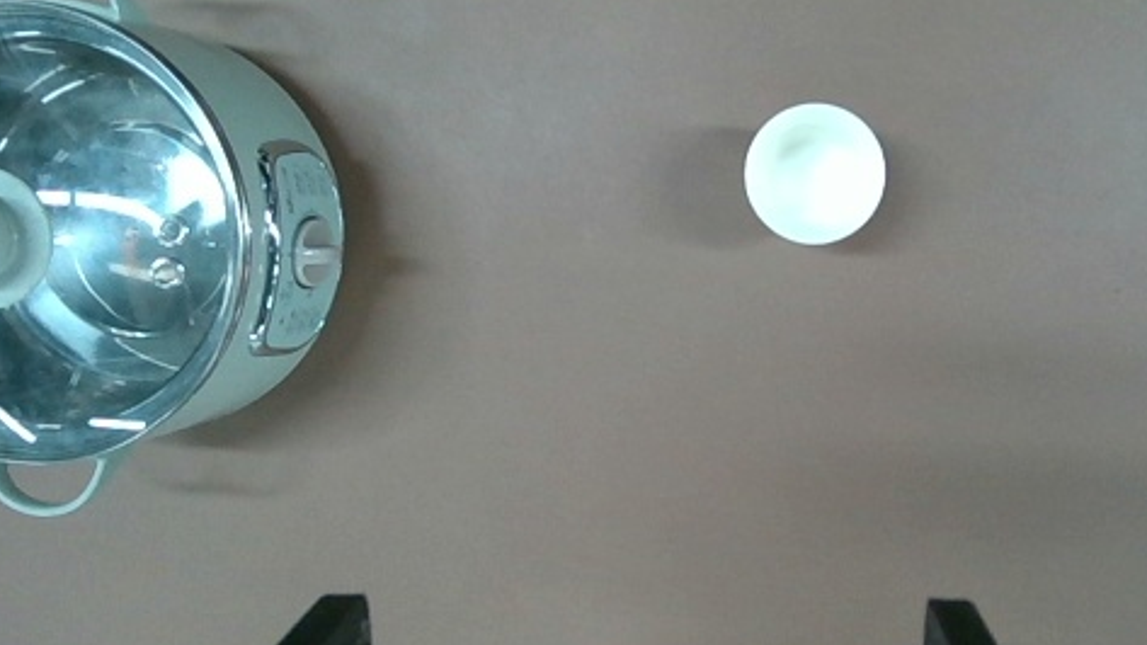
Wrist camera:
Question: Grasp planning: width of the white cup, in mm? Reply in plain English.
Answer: A grasp on the white cup requires a jaw opening of about 77 millimeters.

